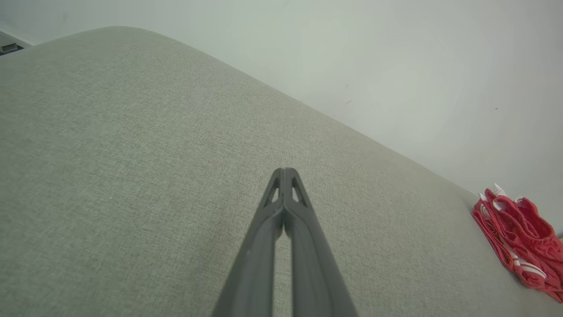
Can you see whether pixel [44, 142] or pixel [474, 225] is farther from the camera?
Pixel [474, 225]
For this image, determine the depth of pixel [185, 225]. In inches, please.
6.1 in
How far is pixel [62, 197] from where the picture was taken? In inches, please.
5.3 in
